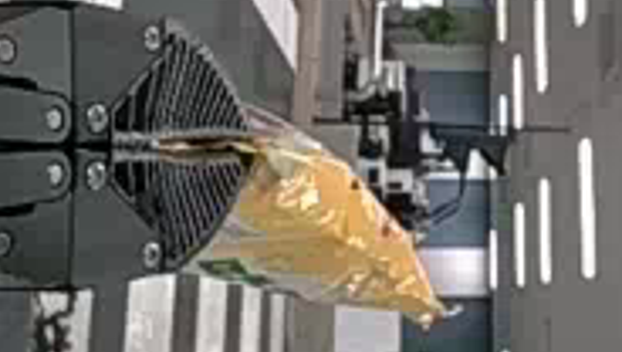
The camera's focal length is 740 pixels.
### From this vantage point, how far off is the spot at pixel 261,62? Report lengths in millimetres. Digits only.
5512

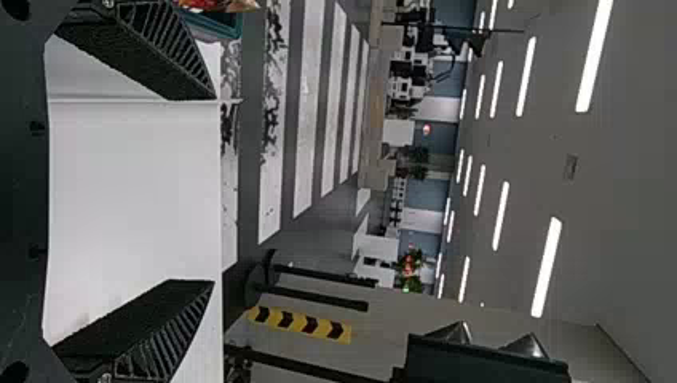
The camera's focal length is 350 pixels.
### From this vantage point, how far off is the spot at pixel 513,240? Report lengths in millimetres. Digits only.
5303

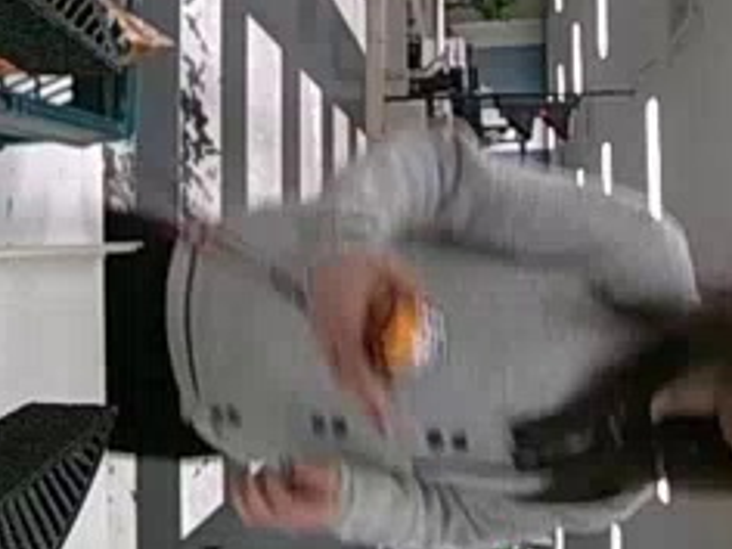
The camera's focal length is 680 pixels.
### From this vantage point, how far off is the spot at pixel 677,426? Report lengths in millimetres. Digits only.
749

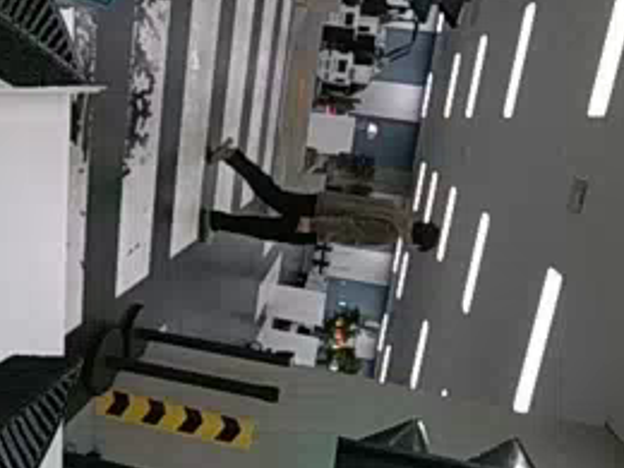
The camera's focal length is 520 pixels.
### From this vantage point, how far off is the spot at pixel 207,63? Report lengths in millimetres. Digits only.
3366

